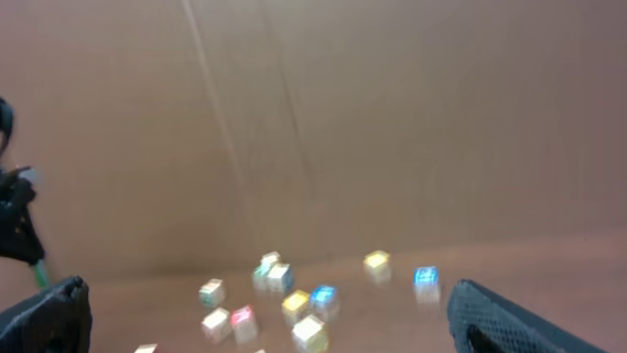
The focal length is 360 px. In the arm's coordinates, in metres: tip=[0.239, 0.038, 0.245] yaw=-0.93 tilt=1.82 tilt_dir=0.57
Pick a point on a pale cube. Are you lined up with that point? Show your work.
Pale cube: at (245, 328)
Spot straight below the gripper: below the image
Error right in the image: about -0.114 m
Error up in the image: about 0.363 m
Image right, in the arm's axes = (cos(yaw), sin(yaw)) = (cos(-0.93), sin(-0.93)) = (0.598, -0.802)
Image up, in the arm's axes = (-sin(yaw), cos(yaw)) = (0.802, 0.598)
Move = error right * image right + error up * image up = -0.114 * (0.598, -0.802) + 0.363 * (0.802, 0.598) = (0.223, 0.309) m
New position = tip + move = (0.239, 0.038) + (0.223, 0.309) = (0.462, 0.347) m
Length of the move = sqrt(0.223^2 + 0.309^2) = 0.381 m
Lined up (within 0.02 m)? 0.381 >= 0.02, so no
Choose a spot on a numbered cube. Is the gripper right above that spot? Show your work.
Numbered cube: at (294, 308)
Spot straight below the gripper: below the image
Error right in the image: about -0.040 m
Error up in the image: about 0.360 m
Image right, in the arm's axes = (cos(yaw), sin(yaw)) = (cos(-0.93), sin(-0.93)) = (0.598, -0.802)
Image up, in the arm's axes = (-sin(yaw), cos(yaw)) = (0.802, 0.598)
Move = error right * image right + error up * image up = -0.040 * (0.598, -0.802) + 0.360 * (0.802, 0.598) = (0.265, 0.247) m
New position = tip + move = (0.239, 0.038) + (0.265, 0.247) = (0.504, 0.285) m
Length of the move = sqrt(0.265^2 + 0.247^2) = 0.362 m
Lined up (within 0.02 m)? 0.362 >= 0.02, so no
